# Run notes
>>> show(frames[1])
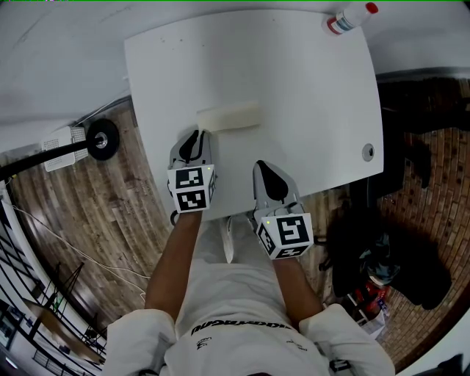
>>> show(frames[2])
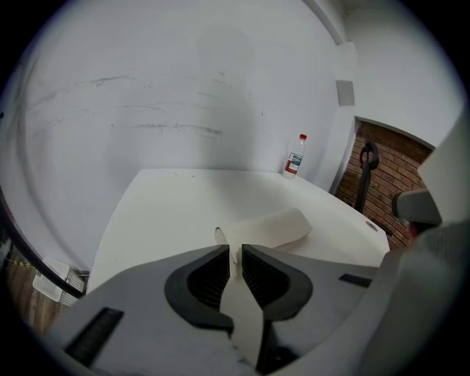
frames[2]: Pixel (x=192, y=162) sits 384 millimeters from the camera.
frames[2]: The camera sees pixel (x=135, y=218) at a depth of 150 millimeters.
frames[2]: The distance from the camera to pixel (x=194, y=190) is 267 millimeters.
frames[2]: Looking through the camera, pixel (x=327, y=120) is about 645 millimeters away.
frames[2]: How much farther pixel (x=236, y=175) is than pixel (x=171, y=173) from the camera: 97 millimeters.
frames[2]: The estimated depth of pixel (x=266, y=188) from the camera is 375 millimeters.
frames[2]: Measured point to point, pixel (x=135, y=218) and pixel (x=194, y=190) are 145 millimeters apart.
